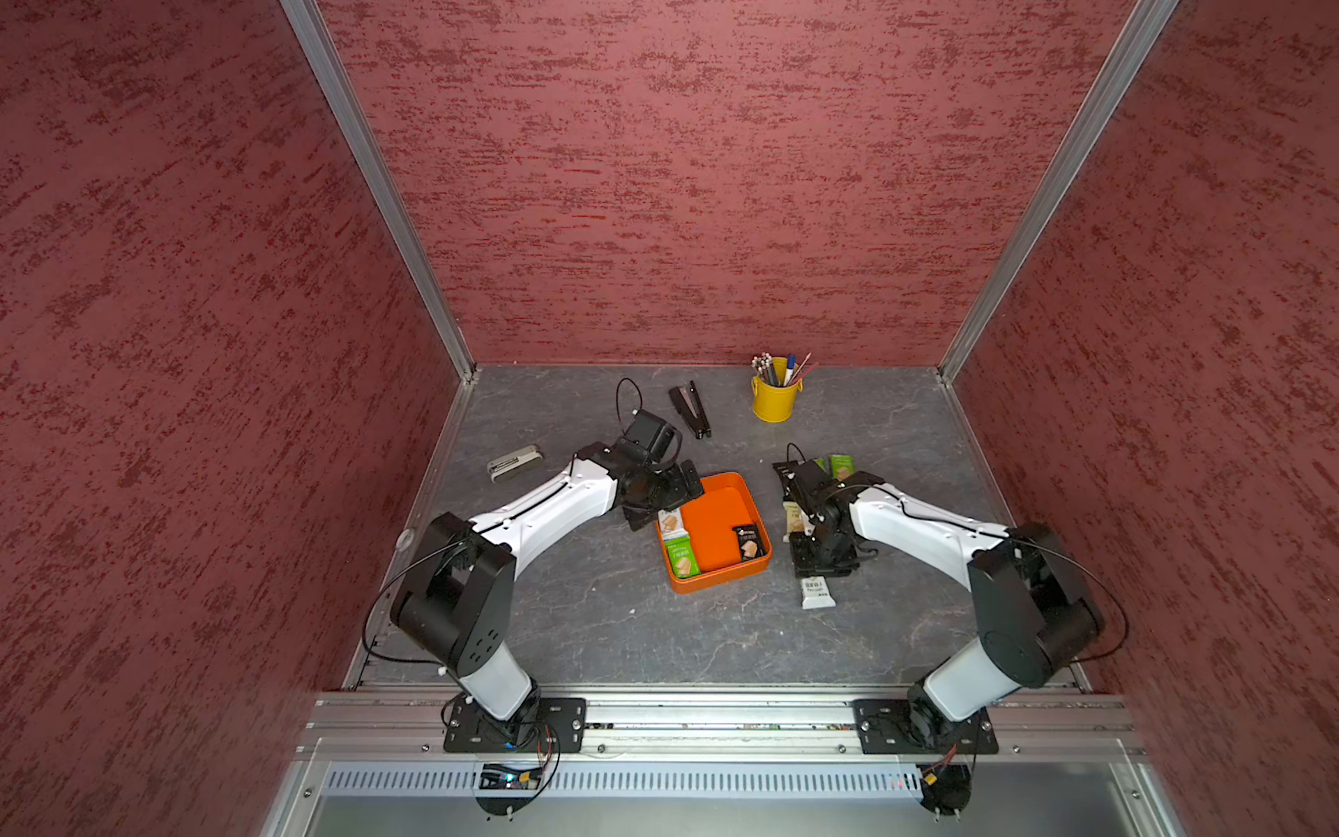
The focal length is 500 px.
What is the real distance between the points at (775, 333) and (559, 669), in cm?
82.4
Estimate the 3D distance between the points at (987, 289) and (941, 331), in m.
0.145
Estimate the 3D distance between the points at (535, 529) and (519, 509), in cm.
2.9
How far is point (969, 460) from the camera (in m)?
1.087
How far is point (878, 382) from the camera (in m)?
1.214
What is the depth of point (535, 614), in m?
0.862
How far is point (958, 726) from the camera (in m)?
0.636
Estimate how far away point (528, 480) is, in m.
1.029
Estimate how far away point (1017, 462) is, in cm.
103.0
